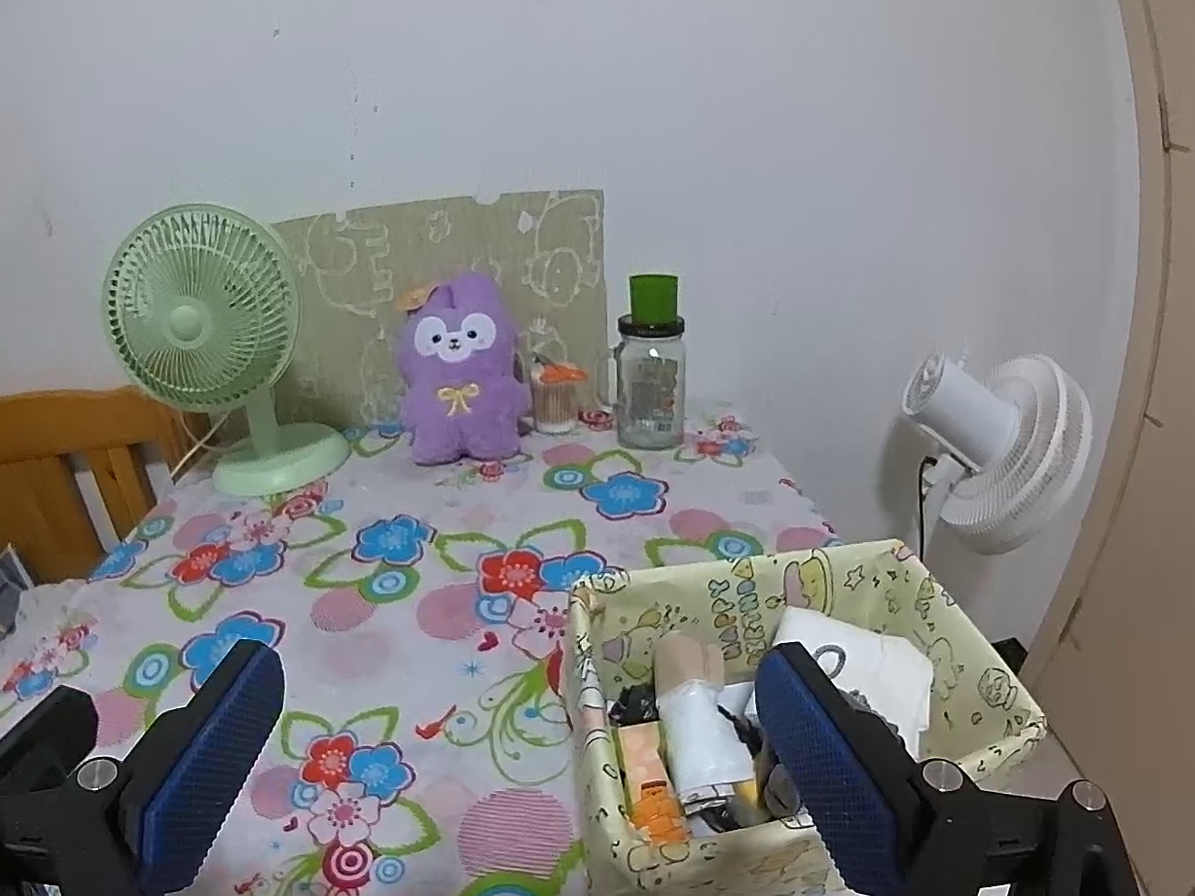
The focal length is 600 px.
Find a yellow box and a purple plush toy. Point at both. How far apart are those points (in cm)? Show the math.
Yellow box: pixel (718, 879), depth: about 16.3 cm
Purple plush toy: pixel (462, 371), depth: about 63.5 cm
Gap in the image plane: about 28.4 cm
Depth gap = 63.5 - 16.3 = 47.2 cm
Total distance = sqrt(gap in the image plane^2 + depth gap^2) = sqrt(28.4^2 + 47.2^2) = 55.1 cm
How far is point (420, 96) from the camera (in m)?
0.602
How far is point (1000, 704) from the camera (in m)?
0.189
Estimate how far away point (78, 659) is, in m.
0.381
